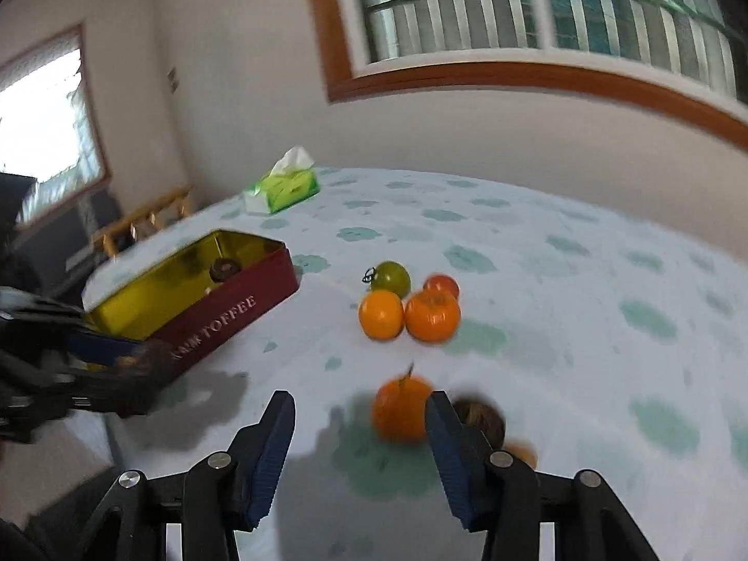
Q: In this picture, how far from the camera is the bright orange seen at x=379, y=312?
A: 238 millimeters
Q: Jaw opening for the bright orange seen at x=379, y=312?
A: 35 millimeters
